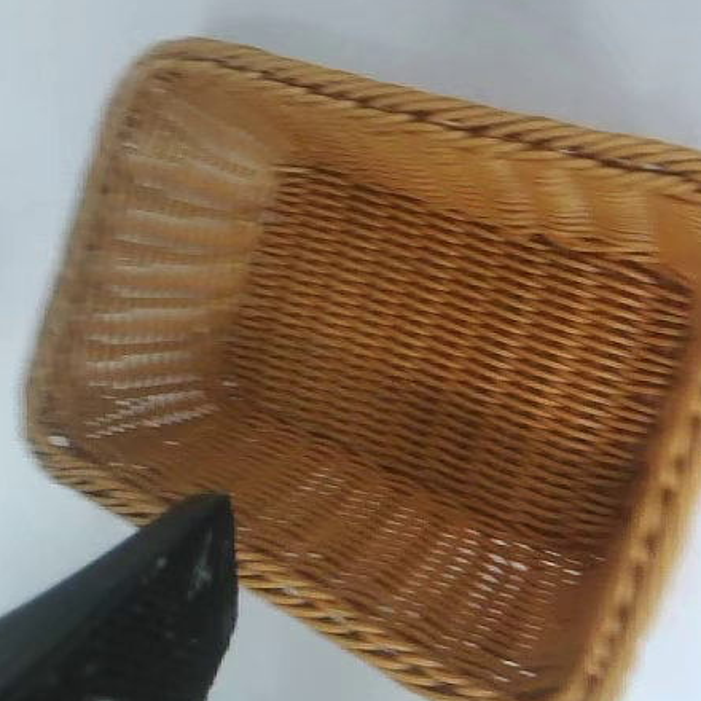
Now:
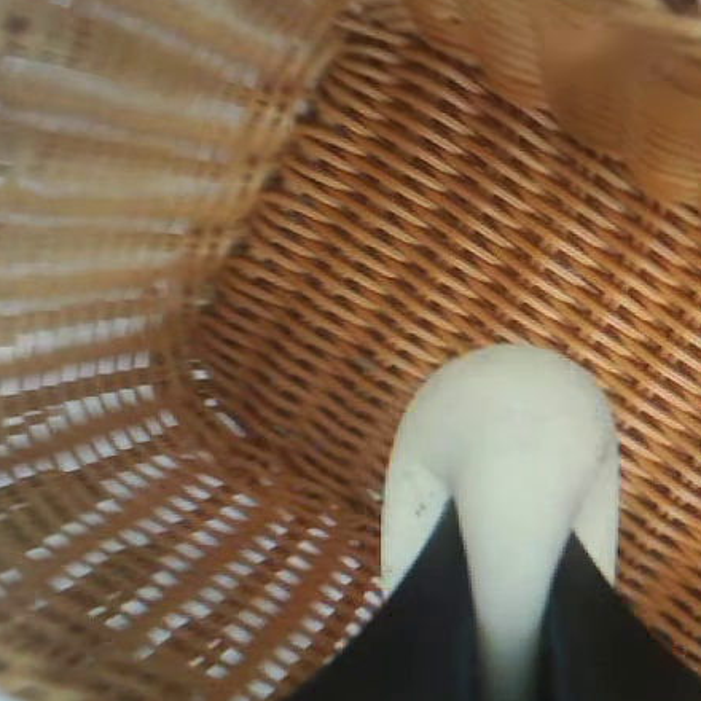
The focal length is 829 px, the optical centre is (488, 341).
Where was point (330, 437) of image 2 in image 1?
[301, 403]
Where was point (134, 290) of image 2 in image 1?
[184, 333]
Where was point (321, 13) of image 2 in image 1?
[261, 168]
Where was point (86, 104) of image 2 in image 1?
[139, 224]
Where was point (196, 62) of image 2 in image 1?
[195, 201]
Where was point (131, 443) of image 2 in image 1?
[189, 418]
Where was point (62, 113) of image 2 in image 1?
[127, 229]
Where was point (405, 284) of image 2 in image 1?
[326, 301]
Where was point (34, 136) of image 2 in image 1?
[115, 240]
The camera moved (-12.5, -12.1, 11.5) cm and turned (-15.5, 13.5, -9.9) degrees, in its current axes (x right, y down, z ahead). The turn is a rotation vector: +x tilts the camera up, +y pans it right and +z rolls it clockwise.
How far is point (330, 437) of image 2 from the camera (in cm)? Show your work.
In image 1: (301, 403)
Lens distortion: small
With the camera's turn undone = (301, 403) rotated by (15.5, -13.5, 9.9) degrees = (84, 116)
Parallax in y = 116 - 437 = -321 px
Pixels from centre = 116 - 341 = -225 px
Depth = (focal length * move down - pixels from centre * move ahead) / parallax = (829 * (-12.1) - (-225) * 11.5) / (-321) = (-10030.9 - (-2587.5)) / (-321) = -7443.4 / (-321) = 23.2 cm
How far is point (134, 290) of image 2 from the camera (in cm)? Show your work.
In image 1: (184, 333)
Lens distortion: small
With the camera's turn undone = (184, 333) rotated by (15.5, -13.5, 9.9) degrees = (-59, 3)
Parallax in y = 3 - 290 = -287 px
Pixels from centre = 3 - 341 = -338 px
Depth = (focal length * move down - pixels from centre * move ahead) / parallax = (829 * (-12.1) - (-338) * 11.5) / (-287) = (-10030.9 - (-3887)) / (-287) = -6143.9 / (-287) = 21.4 cm
